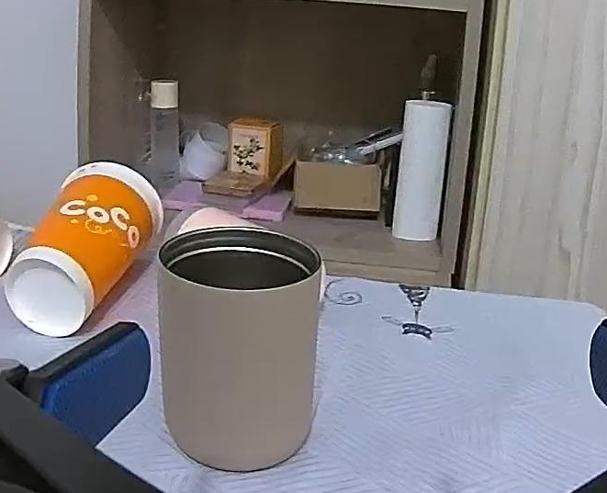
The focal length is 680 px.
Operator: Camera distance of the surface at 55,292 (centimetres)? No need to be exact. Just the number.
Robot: 41
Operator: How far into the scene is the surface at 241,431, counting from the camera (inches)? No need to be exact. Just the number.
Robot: 12
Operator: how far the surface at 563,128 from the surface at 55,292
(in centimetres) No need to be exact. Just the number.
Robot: 53
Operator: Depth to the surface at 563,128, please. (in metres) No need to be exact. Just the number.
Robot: 0.68
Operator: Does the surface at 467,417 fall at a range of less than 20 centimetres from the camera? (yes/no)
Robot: no
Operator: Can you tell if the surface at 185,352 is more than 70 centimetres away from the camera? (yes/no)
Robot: no
